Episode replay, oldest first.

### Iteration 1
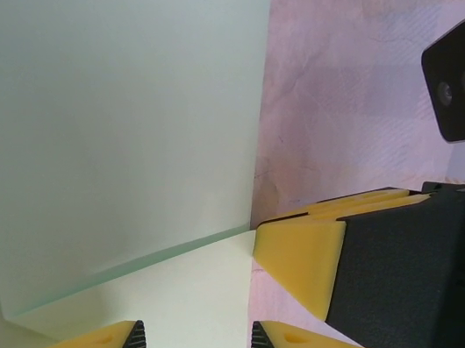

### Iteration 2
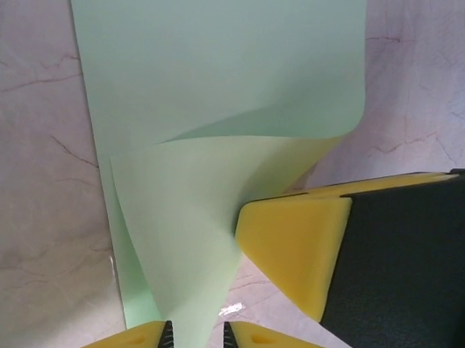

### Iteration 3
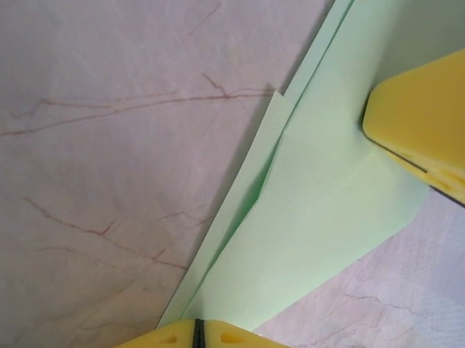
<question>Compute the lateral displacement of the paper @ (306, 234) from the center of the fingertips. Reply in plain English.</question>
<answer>The side offset from the fingertips to the paper @ (306, 234) works out to 3.3 cm right.</answer>
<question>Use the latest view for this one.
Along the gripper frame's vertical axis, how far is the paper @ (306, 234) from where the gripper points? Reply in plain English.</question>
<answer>Aligning the fingers with the paper @ (306, 234), as seen in the wrist camera, takes a vertical move of 1.9 cm up.</answer>
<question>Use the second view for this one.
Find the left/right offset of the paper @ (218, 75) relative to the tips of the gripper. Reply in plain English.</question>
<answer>To line the gripper up with the paper @ (218, 75), it needs to move 0.6 cm right.</answer>
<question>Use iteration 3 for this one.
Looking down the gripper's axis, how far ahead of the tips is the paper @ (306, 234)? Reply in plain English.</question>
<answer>Only counting the approach direction, the paper @ (306, 234) is forward of the fingertip plane by 2.3 cm.</answer>
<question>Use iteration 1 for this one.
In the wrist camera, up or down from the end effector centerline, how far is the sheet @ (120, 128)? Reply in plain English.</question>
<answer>In the gripper's frame, the sheet @ (120, 128) sits relative to its pointing line, up or down, at 5.1 cm up.</answer>
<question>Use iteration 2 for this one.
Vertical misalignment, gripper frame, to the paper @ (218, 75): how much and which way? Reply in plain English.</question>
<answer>The gripper's vertical error to the paper @ (218, 75), expressed in its own frame, is 6.4 cm up.</answer>
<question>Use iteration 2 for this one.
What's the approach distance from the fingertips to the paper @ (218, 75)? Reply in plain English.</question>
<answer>The approach-axis offset between the TCP and the paper @ (218, 75) is 3.2 cm.</answer>
